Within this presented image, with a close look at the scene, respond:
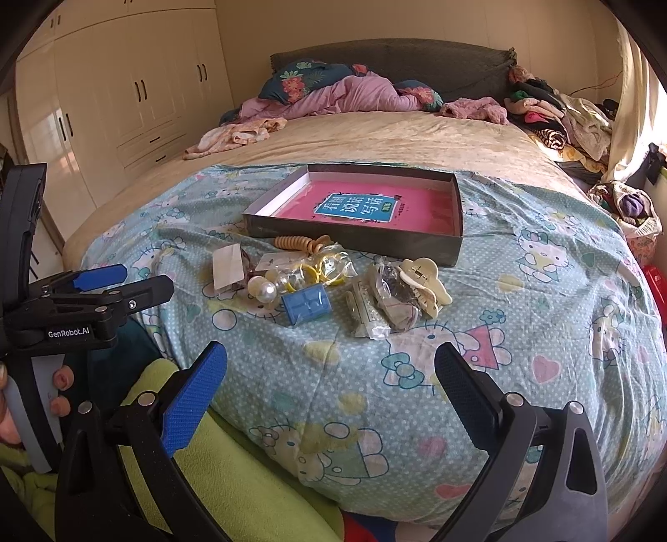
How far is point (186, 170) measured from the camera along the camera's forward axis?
85.5cm

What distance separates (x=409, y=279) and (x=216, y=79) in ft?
10.35

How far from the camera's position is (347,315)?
260 mm

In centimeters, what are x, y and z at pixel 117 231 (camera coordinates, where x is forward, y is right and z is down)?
(49.9, -57.1, -11.4)

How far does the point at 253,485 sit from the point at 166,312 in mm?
234

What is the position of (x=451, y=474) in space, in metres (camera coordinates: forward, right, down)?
(0.141, 0.097, 0.161)

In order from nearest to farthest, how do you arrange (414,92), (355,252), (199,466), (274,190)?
(199,466) < (355,252) < (274,190) < (414,92)

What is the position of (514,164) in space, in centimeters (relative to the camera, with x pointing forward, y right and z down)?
(56.3, 54.1, -32.3)

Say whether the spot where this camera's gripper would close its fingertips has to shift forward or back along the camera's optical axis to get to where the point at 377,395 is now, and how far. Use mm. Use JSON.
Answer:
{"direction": "forward", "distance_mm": 64}

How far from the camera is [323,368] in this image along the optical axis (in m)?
0.22

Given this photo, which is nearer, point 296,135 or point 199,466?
point 199,466

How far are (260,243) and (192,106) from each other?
8.785 ft

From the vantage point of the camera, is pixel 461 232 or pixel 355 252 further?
pixel 355 252

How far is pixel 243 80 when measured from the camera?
2.16 m

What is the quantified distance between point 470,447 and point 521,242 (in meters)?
0.28

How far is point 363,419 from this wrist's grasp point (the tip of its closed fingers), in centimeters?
10.1

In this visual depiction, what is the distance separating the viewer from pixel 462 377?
0.08 meters

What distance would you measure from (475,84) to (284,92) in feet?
4.65

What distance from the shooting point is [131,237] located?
0.46m

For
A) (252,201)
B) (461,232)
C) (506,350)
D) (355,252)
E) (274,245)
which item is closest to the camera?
(506,350)

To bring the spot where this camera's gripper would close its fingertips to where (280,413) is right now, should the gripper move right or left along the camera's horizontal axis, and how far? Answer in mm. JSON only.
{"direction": "left", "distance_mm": 47}

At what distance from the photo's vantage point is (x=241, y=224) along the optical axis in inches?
16.52

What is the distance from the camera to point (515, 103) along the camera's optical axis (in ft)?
3.53

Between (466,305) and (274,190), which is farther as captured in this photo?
(274,190)

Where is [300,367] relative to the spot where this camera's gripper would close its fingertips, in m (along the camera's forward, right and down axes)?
(0.092, -0.029, 0.048)

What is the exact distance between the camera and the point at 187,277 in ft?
1.07
